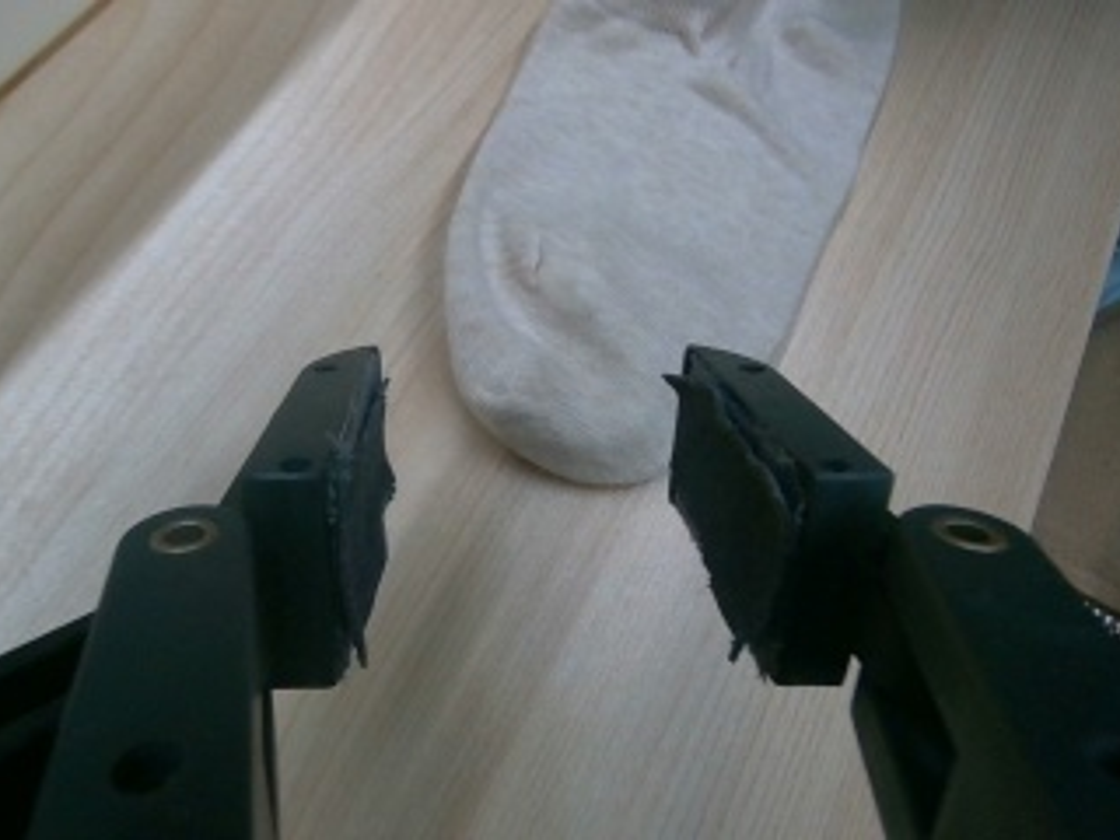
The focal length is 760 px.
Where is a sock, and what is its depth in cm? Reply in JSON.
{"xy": [663, 173], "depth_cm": 18.3}
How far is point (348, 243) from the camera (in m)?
0.164
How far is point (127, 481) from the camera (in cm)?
14.2
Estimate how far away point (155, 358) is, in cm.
15.0
